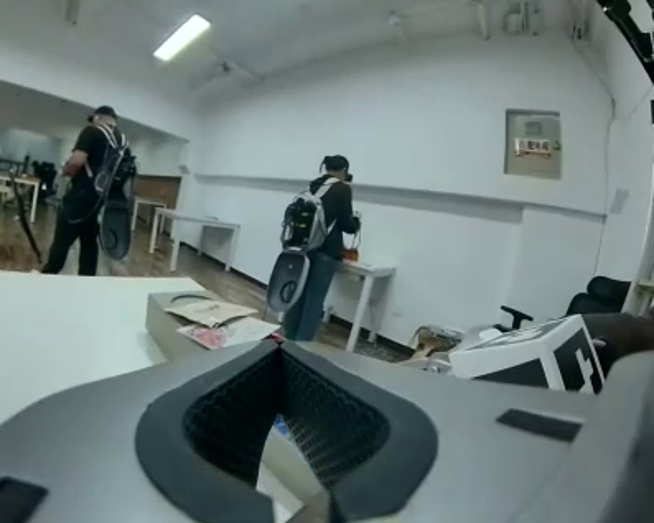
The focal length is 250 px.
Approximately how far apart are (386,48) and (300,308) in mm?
2736

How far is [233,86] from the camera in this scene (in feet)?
10.93

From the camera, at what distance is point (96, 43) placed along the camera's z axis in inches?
71.59

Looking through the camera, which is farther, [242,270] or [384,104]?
[242,270]

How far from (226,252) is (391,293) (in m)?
2.45

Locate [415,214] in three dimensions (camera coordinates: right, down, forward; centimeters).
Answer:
(80.9, -40.4, 222.7)

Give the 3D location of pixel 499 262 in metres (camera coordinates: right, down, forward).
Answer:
(1.394, 0.044, 1.901)

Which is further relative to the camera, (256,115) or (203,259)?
(203,259)

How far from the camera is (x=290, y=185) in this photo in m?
2.89

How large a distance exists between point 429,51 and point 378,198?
1.57 m

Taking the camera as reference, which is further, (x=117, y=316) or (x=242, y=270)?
(x=242, y=270)

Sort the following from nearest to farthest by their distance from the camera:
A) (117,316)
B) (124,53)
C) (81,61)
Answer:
(117,316) → (81,61) → (124,53)

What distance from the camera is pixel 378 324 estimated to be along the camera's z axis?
2.44m

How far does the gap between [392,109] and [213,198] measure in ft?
9.87

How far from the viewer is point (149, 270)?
2516 millimetres

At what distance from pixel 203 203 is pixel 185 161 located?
92.1 cm

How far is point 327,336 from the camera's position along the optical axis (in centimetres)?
233.2

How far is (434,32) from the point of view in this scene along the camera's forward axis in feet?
5.99

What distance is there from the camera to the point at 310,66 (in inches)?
101.29

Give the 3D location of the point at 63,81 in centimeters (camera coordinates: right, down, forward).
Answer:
(-367.6, -248.3, 171.9)

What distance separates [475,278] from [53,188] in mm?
7444

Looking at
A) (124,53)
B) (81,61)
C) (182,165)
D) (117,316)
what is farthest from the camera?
(182,165)

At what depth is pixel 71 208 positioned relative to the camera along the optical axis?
3.872 ft
